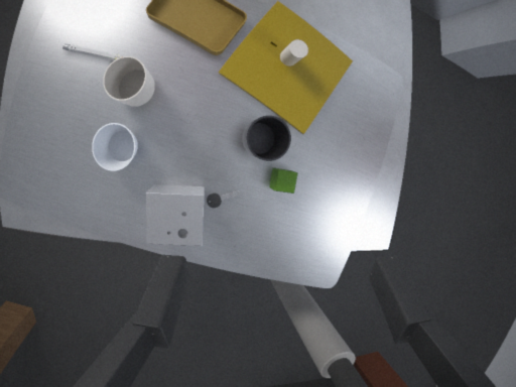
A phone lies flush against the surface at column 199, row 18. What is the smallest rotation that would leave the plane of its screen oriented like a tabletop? ~0°
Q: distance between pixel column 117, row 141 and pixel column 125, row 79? ~9.2 centimeters
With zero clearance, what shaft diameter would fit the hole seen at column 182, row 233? ~1.3 centimeters
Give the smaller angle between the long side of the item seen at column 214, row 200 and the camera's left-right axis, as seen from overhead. ~23°
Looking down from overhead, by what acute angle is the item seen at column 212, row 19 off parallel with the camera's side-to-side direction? ~33°
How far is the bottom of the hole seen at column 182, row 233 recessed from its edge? ~1.3 centimeters
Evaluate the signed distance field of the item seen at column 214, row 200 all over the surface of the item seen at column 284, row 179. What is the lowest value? ~4.5 centimeters
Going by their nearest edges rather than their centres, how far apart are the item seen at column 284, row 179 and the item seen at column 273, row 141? ~2.1 centimeters
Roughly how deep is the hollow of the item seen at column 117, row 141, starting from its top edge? ~4.3 centimeters
